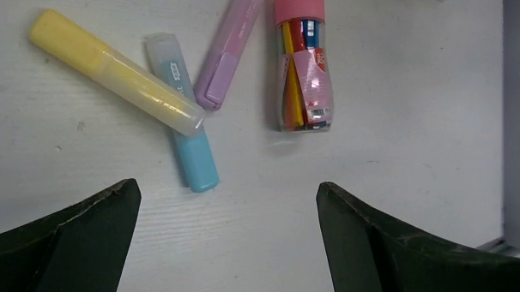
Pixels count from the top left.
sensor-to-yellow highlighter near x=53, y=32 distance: 19.4 cm.
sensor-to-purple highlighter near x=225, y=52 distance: 26.0 cm.
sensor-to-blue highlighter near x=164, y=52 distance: 23.6 cm.
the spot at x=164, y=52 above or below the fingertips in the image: Above.
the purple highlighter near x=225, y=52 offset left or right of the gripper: Left 0.6 cm.
